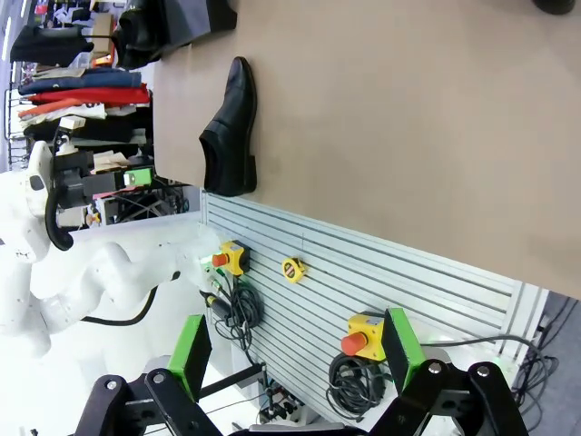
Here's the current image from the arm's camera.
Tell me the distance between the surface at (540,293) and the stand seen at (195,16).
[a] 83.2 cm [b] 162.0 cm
[a]
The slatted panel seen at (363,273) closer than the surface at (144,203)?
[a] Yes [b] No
[a]
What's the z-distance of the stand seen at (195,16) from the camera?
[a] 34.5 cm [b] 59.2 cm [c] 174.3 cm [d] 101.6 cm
[b]
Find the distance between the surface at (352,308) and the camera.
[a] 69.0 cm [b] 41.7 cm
[a]
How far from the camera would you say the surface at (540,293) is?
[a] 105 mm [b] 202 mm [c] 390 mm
[c]
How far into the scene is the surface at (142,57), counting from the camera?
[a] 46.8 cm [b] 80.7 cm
[b]
